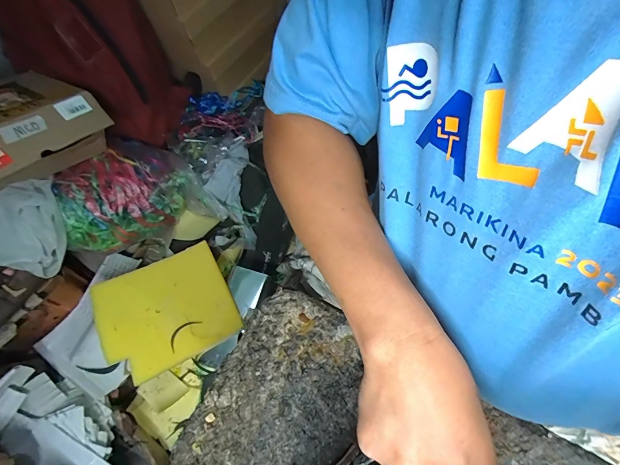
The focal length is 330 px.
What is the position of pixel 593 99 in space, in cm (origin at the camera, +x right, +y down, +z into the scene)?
(11.5, -5.4, 13.4)

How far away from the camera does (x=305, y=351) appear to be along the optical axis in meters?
0.367

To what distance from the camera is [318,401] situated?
0.354m

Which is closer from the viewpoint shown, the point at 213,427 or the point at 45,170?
the point at 213,427

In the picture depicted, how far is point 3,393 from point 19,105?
527mm

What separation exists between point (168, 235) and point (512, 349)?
780 mm

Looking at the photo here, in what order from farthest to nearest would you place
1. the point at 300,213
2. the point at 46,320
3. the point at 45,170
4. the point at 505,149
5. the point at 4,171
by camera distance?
the point at 46,320, the point at 45,170, the point at 4,171, the point at 300,213, the point at 505,149

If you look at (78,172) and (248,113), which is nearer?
(78,172)

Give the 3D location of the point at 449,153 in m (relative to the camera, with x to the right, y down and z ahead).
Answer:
(0.084, -0.047, 0.200)

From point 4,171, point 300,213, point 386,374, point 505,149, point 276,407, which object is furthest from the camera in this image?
point 4,171

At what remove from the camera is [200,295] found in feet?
2.453

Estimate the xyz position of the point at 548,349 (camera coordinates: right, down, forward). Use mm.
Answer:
(144, 71, 200)

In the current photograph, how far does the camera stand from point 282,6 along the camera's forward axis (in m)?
0.839

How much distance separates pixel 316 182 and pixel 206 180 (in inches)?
24.37

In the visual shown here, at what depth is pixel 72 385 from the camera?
0.703m

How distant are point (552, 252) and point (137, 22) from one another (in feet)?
3.226

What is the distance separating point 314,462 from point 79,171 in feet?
2.179

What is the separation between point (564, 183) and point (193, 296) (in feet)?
2.365

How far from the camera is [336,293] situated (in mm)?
253

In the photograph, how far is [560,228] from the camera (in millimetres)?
162

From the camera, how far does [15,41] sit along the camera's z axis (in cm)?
60.9

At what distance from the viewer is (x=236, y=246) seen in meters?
0.851
